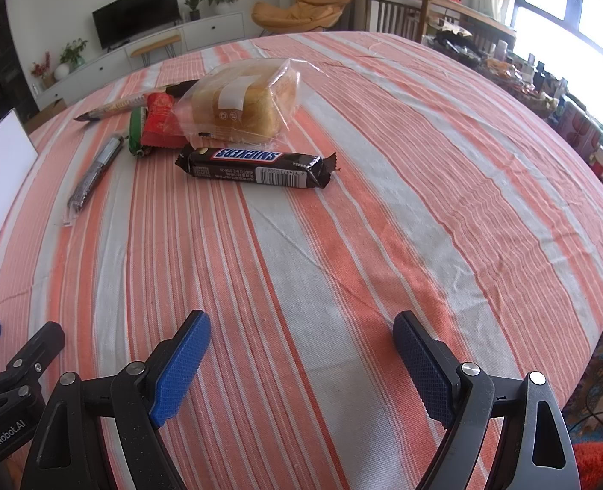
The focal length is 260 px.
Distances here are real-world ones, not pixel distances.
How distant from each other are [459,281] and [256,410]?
12.1cm

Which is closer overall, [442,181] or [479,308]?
[479,308]

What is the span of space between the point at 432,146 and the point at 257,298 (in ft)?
0.615

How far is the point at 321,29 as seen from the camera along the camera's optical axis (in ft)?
4.565

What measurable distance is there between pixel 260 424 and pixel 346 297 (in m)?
0.071

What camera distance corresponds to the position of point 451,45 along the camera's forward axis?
0.539 meters

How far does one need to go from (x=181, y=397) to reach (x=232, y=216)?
0.106 metres

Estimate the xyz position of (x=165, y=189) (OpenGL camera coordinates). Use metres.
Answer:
(-0.098, 0.040, -0.170)

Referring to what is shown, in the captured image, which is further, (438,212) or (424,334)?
(438,212)

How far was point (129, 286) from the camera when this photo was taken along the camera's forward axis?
0.127 meters

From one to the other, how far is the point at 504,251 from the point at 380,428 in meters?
0.133

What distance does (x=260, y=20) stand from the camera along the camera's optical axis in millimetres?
1362

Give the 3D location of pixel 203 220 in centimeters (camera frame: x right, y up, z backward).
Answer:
(-5.9, 1.5, -15.1)

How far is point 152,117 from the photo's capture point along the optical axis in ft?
0.610

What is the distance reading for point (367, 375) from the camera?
10.3cm

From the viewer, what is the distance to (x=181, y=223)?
152 mm

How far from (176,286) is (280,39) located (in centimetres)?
53.4

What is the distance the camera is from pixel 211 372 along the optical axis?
10.4cm

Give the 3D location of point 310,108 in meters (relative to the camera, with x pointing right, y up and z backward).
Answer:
(0.009, 0.129, -0.227)

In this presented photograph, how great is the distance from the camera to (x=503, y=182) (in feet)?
0.564

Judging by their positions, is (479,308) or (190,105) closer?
(479,308)

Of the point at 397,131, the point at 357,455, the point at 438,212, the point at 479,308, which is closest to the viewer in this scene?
the point at 357,455

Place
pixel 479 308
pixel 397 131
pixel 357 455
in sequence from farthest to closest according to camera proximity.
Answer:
pixel 397 131
pixel 479 308
pixel 357 455
